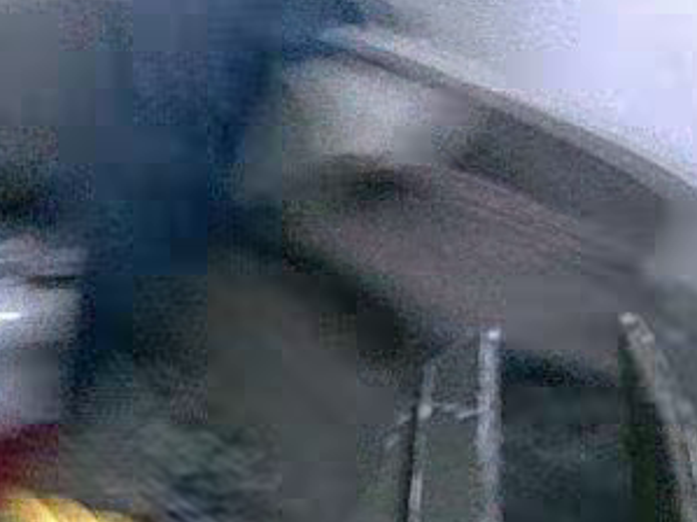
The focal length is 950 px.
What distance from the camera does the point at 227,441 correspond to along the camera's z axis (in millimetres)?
200

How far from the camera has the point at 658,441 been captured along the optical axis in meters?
0.084

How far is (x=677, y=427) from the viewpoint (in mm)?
80

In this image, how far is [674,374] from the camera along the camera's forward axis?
88 millimetres

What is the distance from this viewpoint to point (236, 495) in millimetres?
192
